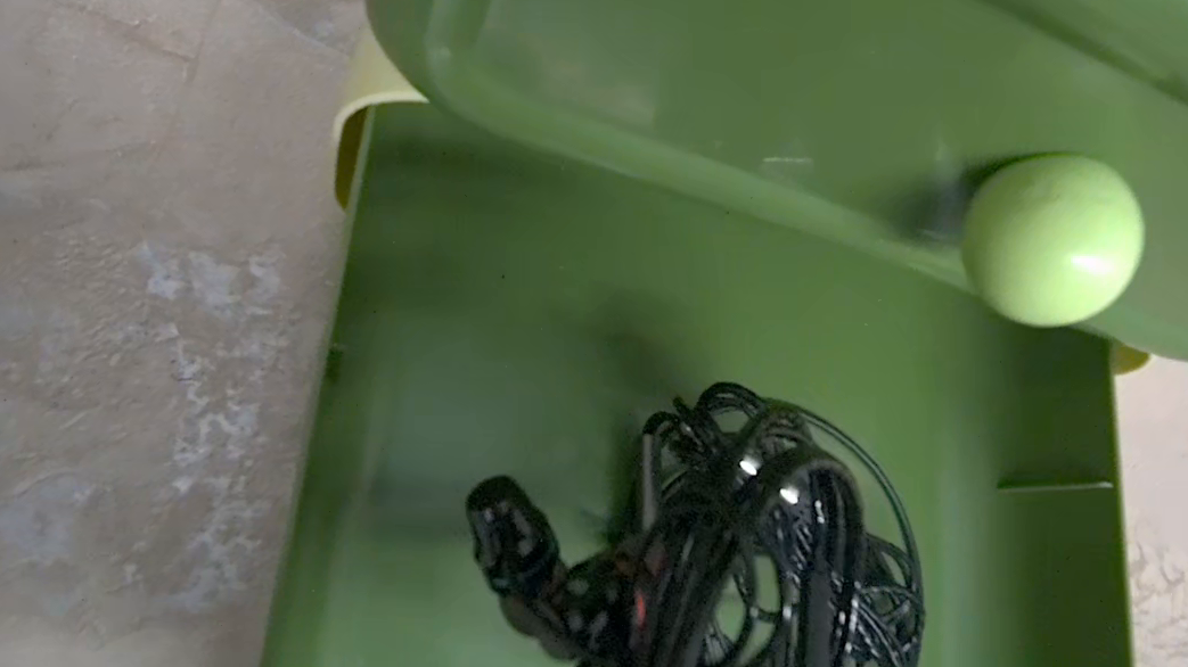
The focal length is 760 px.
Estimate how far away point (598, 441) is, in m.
0.188
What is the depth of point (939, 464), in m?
0.230
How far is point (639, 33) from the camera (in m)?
0.089
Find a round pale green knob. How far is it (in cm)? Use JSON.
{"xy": [1056, 216], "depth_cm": 9.9}
